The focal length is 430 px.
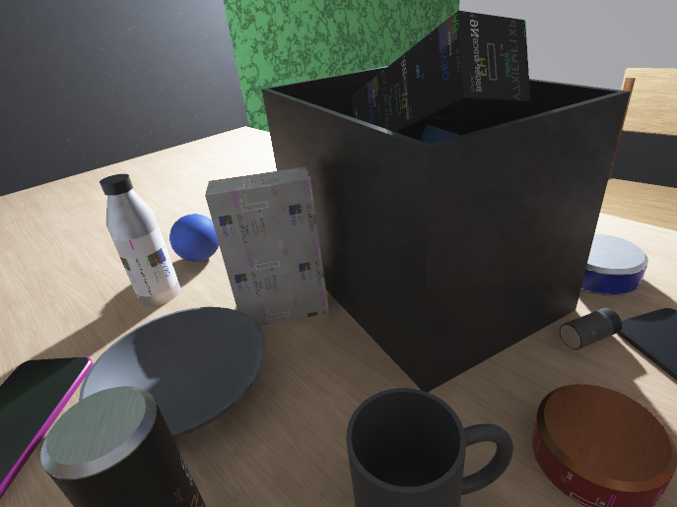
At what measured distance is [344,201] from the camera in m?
0.392

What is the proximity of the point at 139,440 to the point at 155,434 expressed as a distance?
10mm

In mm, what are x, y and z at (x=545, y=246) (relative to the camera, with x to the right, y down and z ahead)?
(180, -6, 366)

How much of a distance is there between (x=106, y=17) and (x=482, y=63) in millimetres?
954

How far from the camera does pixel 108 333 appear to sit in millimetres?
491

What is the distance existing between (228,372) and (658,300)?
452 millimetres

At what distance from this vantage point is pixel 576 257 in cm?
40.0

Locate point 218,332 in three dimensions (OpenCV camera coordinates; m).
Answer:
(-0.125, 0.083, 0.448)

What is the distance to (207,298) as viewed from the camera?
530 millimetres

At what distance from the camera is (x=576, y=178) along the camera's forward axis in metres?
0.347

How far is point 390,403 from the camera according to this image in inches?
10.64

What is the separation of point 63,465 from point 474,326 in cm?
29.7

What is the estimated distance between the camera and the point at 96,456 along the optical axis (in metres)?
0.197

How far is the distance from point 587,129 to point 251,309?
35.2 cm

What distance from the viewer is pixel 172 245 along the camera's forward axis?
0.580 m

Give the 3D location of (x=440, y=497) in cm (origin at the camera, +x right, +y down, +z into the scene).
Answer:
(5.4, 12.8, 21.9)

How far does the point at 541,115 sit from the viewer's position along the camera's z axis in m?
0.297
